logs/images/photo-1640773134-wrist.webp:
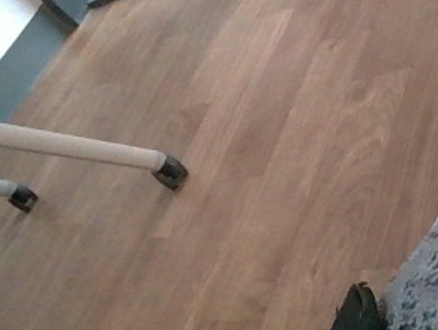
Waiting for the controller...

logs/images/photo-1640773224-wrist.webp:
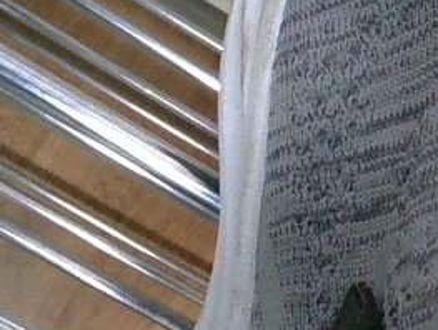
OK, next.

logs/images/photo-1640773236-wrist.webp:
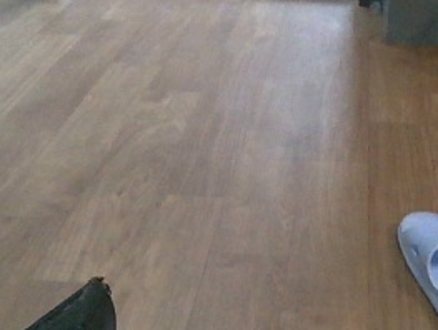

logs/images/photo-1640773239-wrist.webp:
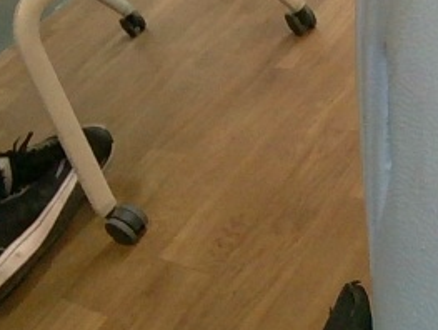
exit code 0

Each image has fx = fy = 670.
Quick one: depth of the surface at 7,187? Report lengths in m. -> 1.03
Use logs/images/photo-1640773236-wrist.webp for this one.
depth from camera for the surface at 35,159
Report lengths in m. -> 1.13
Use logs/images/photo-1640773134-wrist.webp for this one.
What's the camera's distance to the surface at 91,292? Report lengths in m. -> 1.12
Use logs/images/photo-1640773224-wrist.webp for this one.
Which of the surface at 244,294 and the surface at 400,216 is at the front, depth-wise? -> surface at 400,216
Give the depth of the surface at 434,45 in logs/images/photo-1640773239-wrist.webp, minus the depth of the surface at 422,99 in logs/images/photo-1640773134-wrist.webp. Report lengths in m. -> -0.79
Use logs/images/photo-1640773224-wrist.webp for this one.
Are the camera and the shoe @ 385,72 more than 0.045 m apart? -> Yes
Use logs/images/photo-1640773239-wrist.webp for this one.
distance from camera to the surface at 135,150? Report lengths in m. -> 1.21
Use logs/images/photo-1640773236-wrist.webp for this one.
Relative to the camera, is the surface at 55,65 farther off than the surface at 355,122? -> Yes
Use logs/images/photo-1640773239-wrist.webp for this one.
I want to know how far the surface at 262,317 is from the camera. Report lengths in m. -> 0.79
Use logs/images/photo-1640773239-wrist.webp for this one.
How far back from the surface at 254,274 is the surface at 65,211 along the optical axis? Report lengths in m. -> 0.23
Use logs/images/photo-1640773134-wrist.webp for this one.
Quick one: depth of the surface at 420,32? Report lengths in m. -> 0.94
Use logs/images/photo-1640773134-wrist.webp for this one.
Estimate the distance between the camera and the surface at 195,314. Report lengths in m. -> 0.91
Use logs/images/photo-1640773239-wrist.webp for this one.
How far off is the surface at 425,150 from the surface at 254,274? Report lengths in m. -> 0.79
